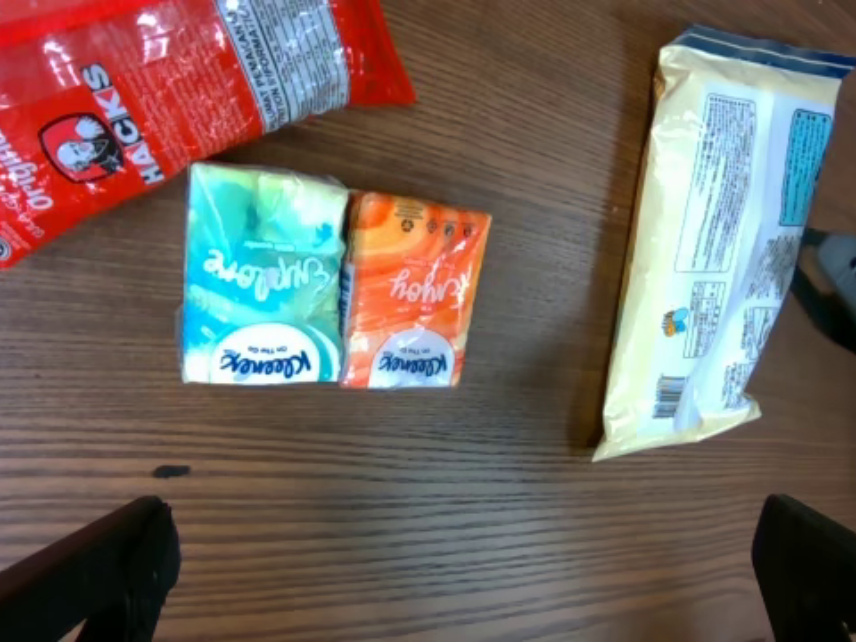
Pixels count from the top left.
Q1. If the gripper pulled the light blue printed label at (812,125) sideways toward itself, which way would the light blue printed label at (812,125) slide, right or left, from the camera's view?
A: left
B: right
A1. A: left

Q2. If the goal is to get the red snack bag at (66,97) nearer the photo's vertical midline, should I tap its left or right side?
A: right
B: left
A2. B: left

